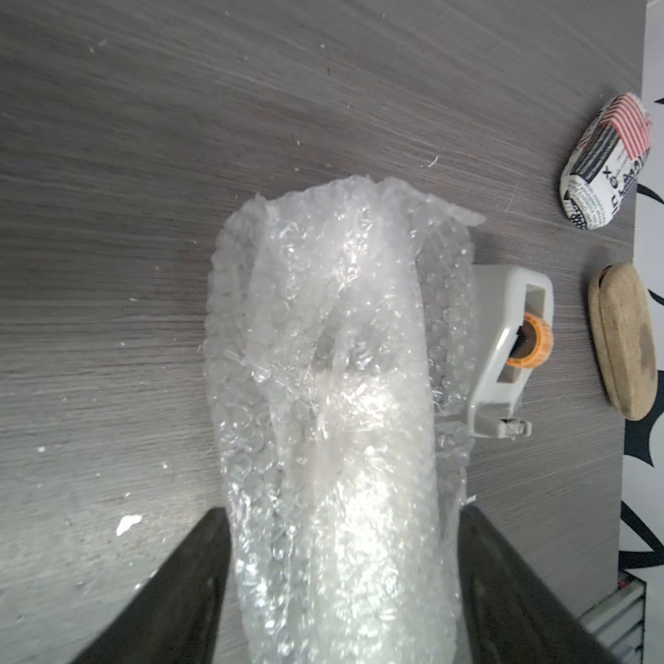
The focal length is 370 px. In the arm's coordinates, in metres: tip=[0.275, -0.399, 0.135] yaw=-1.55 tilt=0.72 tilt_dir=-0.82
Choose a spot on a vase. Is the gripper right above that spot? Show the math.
Vase: pixel (347, 460)
Spot straight below the gripper: (211, 428)
Gap right in the picture ≈ 0.033 m
Gap up in the picture ≈ -0.001 m
Picture right, in the arm's axes = (cos(yaw), sin(yaw)) = (cos(-1.55), sin(-1.55)) = (0.021, -1.000)
Picture up, in the arm's axes = (-sin(yaw), cos(yaw)) = (1.000, 0.021)
Move = gap right · picture right + gap up · picture up = 0.033 · (0.021, -1.000) + (-0.001) · (1.000, 0.021) = (0.000, -0.033) m
Goal = tip + move = (0.275, -0.399) + (0.000, -0.033) = (0.275, -0.432) m
Length of the move = √(0.000² + (-0.033)²) = 0.033 m
Lined up (within 0.02 m)? 0.033 ≥ 0.02, so no
